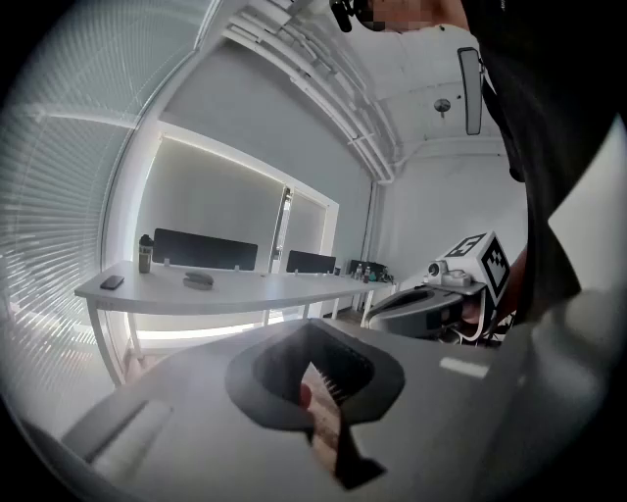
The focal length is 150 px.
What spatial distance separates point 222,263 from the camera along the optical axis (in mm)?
1065

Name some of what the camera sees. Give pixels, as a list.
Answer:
- dark upright bottle (145, 254)

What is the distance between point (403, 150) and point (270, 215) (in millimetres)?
3470

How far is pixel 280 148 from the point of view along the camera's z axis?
1.367 meters

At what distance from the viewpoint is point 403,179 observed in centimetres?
300.9

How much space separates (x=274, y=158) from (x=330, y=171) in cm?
94.4

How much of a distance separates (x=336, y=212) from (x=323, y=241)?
1.591ft

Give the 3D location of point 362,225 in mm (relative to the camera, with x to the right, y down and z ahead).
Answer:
(1018, -473, 2872)

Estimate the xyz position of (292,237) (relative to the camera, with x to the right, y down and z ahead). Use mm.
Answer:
(-250, -134, 1838)

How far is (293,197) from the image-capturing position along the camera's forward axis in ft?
5.818

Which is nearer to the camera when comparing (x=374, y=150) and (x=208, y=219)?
(x=208, y=219)

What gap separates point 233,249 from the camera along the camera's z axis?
3.654 feet

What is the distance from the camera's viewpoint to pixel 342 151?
2.174 m

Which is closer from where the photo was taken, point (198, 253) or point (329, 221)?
point (198, 253)

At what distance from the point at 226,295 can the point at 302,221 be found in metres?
1.427

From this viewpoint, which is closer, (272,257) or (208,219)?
(208,219)

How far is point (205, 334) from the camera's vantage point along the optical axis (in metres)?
1.070

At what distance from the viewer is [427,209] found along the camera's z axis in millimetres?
2619
